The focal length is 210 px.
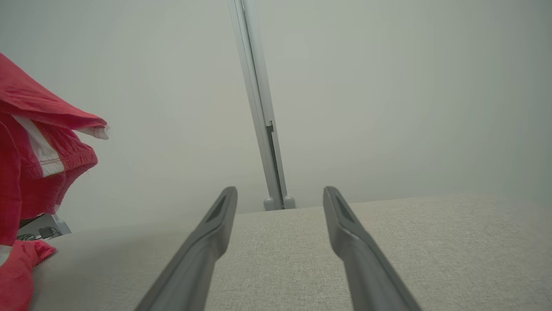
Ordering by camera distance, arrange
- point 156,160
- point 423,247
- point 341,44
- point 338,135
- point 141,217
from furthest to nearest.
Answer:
point 141,217
point 156,160
point 338,135
point 341,44
point 423,247

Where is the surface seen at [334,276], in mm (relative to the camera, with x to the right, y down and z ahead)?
(66, 117, 240)

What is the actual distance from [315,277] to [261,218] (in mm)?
183

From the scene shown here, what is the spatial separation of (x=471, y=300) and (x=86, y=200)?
3.873 feet

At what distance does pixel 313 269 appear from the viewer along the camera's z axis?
0.835 feet

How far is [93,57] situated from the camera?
0.65 meters

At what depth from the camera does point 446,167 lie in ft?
2.11

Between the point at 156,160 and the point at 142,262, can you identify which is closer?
the point at 142,262

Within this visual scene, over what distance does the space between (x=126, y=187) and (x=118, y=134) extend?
20.7cm

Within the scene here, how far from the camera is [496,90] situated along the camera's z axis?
548 mm

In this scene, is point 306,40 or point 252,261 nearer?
point 252,261

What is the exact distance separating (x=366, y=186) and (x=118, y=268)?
2.181ft

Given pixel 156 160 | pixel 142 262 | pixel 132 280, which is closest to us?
pixel 132 280

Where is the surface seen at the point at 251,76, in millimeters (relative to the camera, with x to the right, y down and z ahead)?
(-71, -280, 622)

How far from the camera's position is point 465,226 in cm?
28.9

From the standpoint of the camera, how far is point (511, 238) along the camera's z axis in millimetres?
252

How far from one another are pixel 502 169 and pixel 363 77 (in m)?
0.52

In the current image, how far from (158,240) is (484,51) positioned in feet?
2.87

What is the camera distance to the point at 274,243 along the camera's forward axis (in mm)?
314

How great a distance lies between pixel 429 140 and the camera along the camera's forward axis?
2.033 feet

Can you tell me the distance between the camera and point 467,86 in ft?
1.82

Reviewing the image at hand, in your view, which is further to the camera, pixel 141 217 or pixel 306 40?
pixel 141 217

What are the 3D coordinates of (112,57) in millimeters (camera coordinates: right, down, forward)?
(-505, -355, 641)
